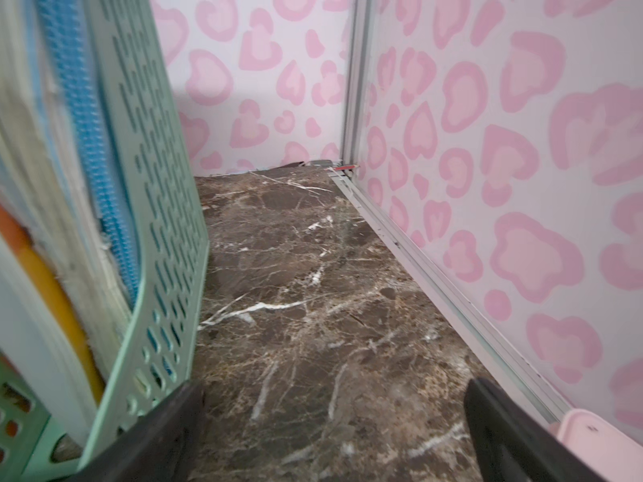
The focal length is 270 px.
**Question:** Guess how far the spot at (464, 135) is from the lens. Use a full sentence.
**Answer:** The image puts the spot at (464, 135) at a depth of 12.8 in.

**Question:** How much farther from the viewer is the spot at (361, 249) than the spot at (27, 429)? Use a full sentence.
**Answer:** Compared with the spot at (27, 429), the spot at (361, 249) is farther from the lens by 6.6 in.

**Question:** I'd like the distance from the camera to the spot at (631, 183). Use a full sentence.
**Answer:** The image puts the spot at (631, 183) at a depth of 7.7 in.

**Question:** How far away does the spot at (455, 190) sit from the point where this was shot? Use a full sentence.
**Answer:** The estimated depth of the spot at (455, 190) from the camera is 13.8 in.

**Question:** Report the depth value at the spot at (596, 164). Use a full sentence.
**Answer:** The depth at the spot at (596, 164) is 8.4 in.

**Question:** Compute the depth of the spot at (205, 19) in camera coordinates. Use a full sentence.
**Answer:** The spot at (205, 19) appears at a camera distance of 15.4 in.

